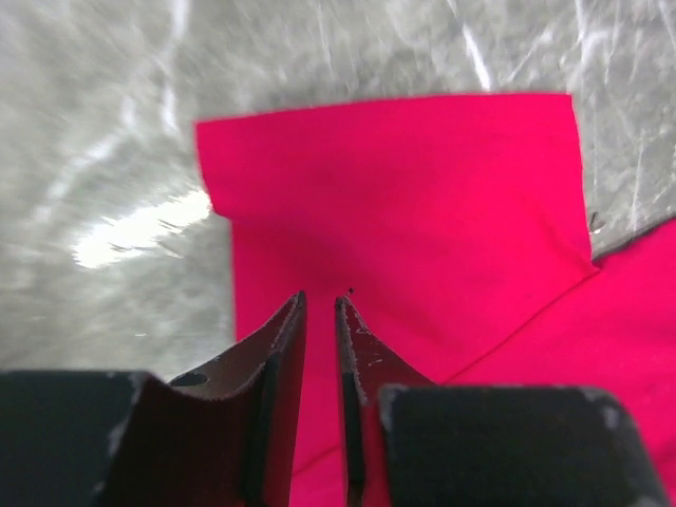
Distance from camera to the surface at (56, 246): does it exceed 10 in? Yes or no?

No.

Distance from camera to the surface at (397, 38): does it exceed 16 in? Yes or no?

No.

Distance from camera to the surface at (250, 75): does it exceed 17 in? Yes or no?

No.

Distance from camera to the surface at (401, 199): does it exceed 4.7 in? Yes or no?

Yes.

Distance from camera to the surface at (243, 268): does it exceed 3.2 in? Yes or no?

Yes.

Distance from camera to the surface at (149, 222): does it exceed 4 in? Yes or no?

Yes.

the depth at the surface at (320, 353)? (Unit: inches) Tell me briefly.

From the viewpoint of this photo, the surface at (320, 353) is 8.0 in away.

